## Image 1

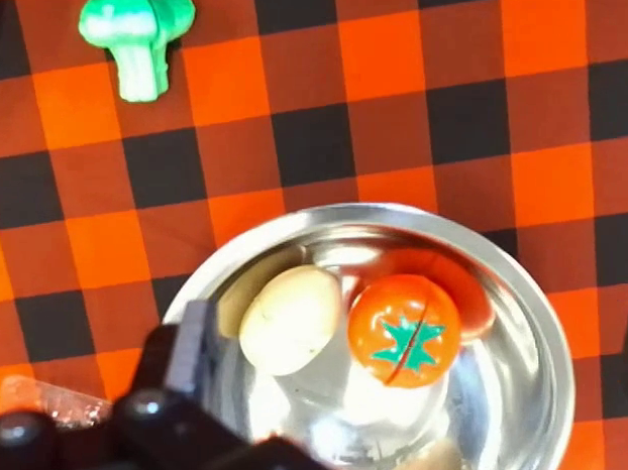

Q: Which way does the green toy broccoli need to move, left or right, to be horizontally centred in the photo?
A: Right.
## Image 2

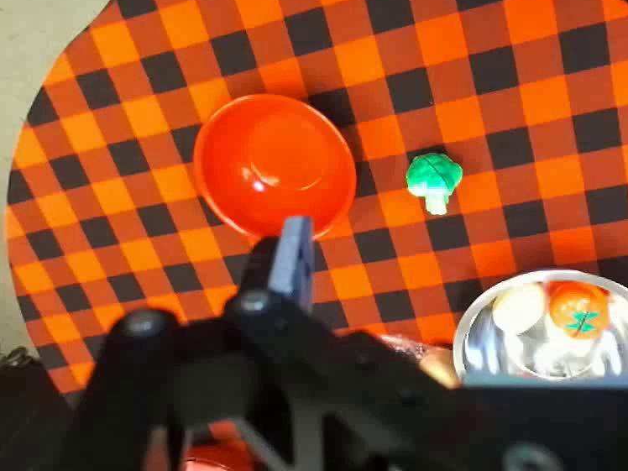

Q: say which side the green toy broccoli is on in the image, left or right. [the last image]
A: Right.
